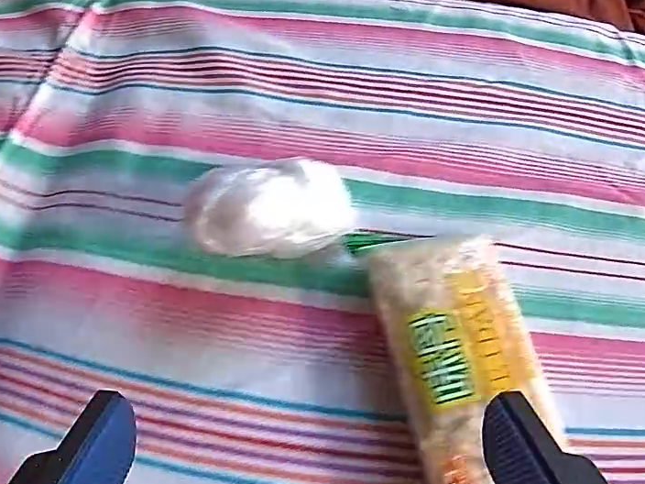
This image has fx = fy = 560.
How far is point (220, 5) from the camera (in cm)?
32.7
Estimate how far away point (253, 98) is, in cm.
27.7
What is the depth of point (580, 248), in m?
0.228
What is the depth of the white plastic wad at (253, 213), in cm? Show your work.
Actual size ≈ 6.4 cm
Edges: (183, 222), (352, 201)
Size in pixels = sqrt((352 - 183)^2 + (222 - 201)^2) = 170 px
Distance = focal length * actual size / size in pixels = 560 * 6.4 / 170 = 21.1 cm
